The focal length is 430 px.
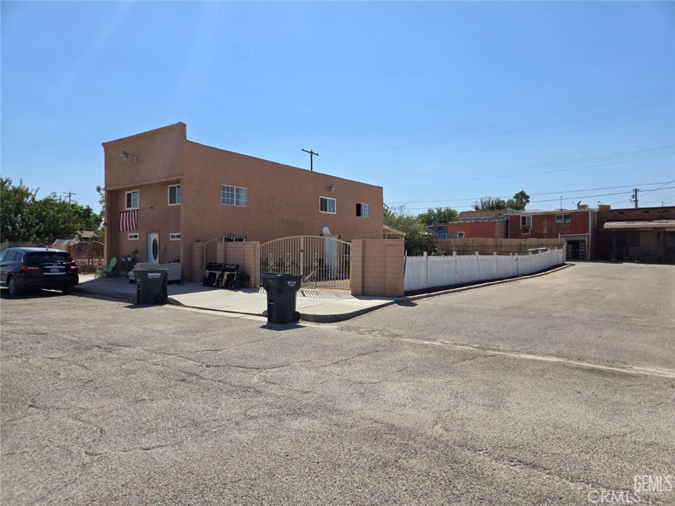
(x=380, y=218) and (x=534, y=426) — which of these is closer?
(x=534, y=426)

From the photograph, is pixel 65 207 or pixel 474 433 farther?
pixel 65 207

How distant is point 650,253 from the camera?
44.0 metres

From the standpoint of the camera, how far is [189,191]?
61.5ft

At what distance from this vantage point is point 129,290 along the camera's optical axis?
15992mm

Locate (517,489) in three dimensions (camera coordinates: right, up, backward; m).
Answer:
(1.31, -1.73, -3.11)

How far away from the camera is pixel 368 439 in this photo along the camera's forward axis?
3.95 m

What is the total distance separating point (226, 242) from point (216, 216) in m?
2.70

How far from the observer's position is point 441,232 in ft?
220

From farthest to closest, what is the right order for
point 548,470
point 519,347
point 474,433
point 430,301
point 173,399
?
point 430,301 → point 519,347 → point 173,399 → point 474,433 → point 548,470

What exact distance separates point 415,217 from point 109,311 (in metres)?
38.5

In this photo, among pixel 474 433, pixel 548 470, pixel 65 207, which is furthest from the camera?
pixel 65 207

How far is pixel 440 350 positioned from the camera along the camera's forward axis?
743 centimetres

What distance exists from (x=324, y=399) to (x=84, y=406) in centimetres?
269

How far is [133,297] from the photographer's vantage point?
14719 mm

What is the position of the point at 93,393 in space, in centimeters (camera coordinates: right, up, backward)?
(-296, -170, -520)

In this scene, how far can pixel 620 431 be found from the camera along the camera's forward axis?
13.4ft

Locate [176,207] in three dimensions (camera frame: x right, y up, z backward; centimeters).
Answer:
(-735, 209, -1948)

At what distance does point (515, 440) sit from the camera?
12.8 feet

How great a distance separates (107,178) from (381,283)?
1678 centimetres

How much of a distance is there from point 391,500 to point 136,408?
10.2 ft

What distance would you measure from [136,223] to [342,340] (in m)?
17.0
